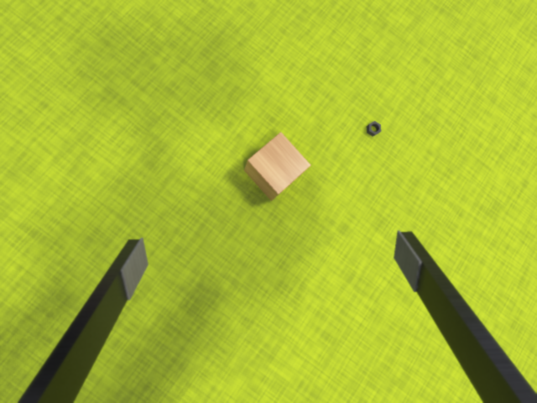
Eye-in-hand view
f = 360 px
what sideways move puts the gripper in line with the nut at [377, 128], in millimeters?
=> It's 85mm to the right.
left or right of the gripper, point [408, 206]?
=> The answer is right.
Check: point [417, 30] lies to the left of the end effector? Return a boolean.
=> False
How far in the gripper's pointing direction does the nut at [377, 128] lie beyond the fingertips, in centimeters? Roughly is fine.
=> I'd say 16cm.
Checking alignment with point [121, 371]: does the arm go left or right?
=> For point [121, 371], it's left.
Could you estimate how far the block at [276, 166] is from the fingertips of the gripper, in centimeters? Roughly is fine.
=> 11cm in a straight line.
